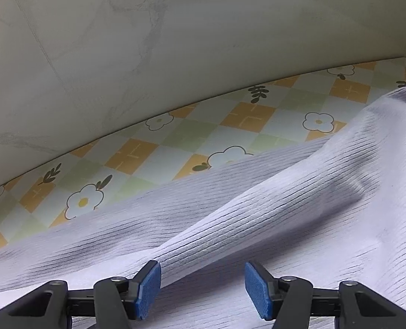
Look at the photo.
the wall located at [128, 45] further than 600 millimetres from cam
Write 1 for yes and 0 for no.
0
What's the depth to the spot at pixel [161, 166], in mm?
about 313 millimetres
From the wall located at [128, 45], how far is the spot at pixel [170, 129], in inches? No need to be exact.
about 5 inches
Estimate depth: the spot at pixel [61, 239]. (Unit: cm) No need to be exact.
about 25 centimetres
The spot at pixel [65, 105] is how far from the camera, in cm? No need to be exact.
about 34 centimetres
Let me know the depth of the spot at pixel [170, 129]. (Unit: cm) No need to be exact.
about 36 centimetres
